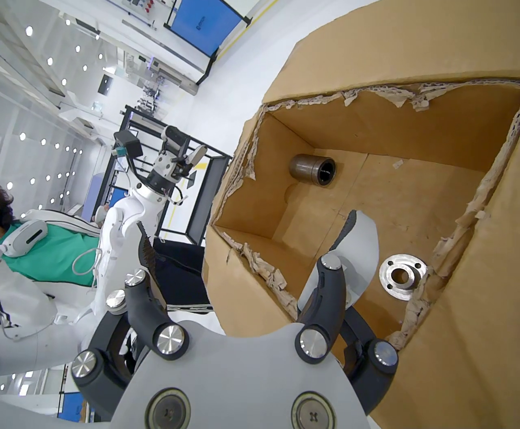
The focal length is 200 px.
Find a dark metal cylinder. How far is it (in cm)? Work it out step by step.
Pixel: (313, 170)
Endpoints: (288, 166), (335, 173)
Apparent span = sqrt((335 - 288)^2 + (173 - 166)^2) = 48 px
Physical span ≈ 9.2 cm
Depth = focal length * physical span / apparent span = 200 * 9.2 / 48 = 38.3 cm
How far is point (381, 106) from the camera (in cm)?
19.3
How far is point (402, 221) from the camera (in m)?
0.27
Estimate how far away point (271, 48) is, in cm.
216.1
